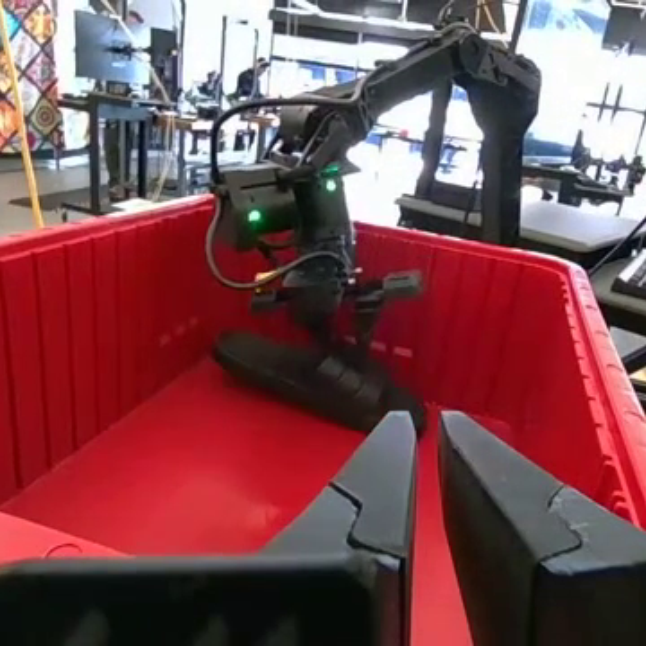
Q1. How far is it from the fingertips to the bin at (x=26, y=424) (centimetres)?
A1. 42 cm

